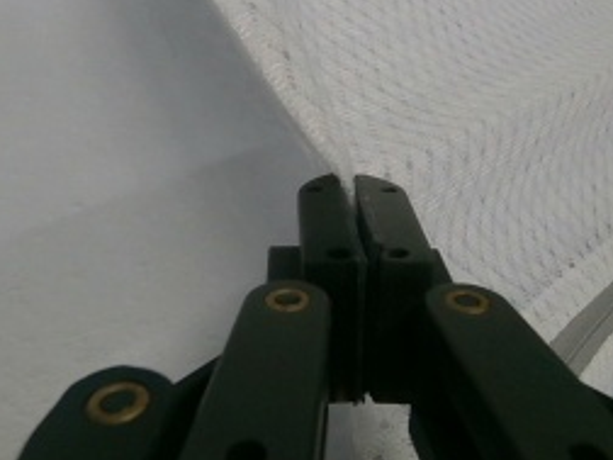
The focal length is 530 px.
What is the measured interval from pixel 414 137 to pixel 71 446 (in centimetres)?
11.9

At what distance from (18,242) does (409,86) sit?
0.113 m

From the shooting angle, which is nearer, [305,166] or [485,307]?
[485,307]

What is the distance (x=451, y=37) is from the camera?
0.578ft

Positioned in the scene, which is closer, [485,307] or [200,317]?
[485,307]

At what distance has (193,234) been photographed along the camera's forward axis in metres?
0.117

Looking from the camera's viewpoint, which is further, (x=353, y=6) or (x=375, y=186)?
(x=353, y=6)

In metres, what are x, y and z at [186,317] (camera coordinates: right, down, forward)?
(-0.026, 0.019, 0.115)

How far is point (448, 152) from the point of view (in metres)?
0.152

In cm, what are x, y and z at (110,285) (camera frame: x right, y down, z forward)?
(-4.1, 1.2, 11.2)

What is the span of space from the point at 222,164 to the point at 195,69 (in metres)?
0.025

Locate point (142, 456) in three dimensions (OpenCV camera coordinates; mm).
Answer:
(-16, 23, 53)

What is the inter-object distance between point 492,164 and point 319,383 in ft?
0.388

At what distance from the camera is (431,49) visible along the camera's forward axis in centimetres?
17.0

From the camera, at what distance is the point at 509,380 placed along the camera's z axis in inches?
2.37

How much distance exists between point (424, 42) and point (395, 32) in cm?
1.1

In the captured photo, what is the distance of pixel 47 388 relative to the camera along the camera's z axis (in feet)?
0.332

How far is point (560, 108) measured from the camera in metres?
0.182

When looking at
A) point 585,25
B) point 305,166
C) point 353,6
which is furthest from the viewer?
point 585,25

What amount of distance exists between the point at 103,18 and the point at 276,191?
63 mm

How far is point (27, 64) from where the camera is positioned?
0.394ft

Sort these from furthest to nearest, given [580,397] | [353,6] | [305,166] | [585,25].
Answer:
[585,25] > [353,6] > [305,166] > [580,397]

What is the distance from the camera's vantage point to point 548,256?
0.508ft
